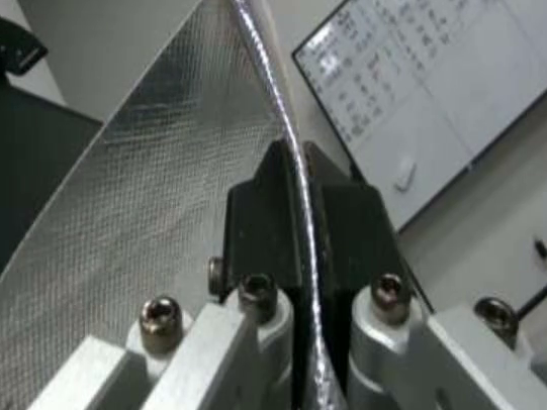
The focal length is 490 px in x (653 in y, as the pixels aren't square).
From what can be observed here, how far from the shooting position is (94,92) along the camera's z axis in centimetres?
279.6

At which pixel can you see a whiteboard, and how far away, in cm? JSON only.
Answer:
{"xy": [465, 49], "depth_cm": 236.9}

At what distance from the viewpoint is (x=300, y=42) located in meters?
2.578

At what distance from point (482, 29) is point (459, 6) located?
5.41 inches

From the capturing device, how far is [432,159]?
240.1 cm

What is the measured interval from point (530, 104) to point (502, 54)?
0.220 meters

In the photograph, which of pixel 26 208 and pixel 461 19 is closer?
pixel 26 208

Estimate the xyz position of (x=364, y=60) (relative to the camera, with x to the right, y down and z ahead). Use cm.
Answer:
(45.3, -54.3, 244.2)

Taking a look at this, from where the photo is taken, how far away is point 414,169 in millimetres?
2414

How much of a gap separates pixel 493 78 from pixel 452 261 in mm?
771

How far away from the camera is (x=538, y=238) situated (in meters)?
2.663

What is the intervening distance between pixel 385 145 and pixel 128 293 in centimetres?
233.9

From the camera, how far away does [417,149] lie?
2410mm

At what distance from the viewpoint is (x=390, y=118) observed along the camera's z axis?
242.6 cm

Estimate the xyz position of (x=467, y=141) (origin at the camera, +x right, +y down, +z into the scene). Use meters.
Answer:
(0.926, -0.228, 2.377)

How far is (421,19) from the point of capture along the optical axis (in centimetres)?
239.7
